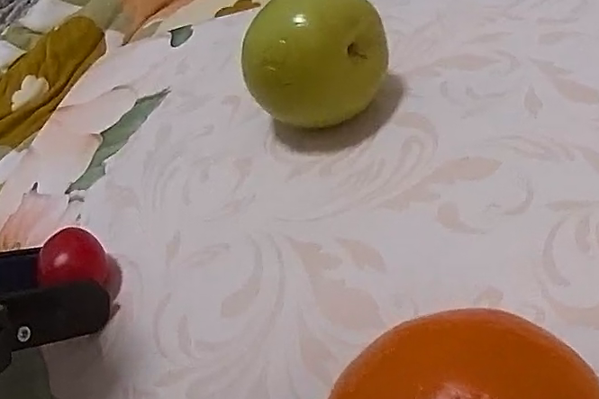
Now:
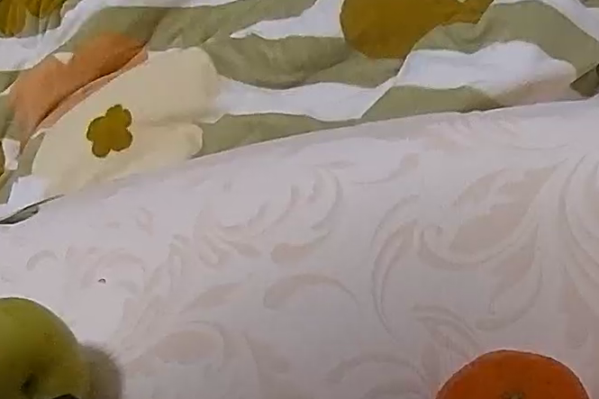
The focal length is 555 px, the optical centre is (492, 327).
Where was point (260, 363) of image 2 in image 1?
[544, 69]
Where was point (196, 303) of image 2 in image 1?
[473, 40]
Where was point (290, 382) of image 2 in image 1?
[572, 79]
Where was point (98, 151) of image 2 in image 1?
hidden
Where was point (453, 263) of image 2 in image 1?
out of view
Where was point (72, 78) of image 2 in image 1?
out of view
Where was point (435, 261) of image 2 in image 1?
out of view
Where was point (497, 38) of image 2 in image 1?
out of view
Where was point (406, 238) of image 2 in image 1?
out of view
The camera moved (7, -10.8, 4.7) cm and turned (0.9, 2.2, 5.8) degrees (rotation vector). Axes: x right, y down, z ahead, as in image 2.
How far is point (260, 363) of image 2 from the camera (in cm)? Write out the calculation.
Same point in image 1: (544, 69)
Lens distortion: too large to triangulate
Depth ≈ 15.2 cm
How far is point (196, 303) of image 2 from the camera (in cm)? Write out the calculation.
Same point in image 1: (473, 40)
Lens distortion: too large to triangulate
Depth ≈ 16.6 cm
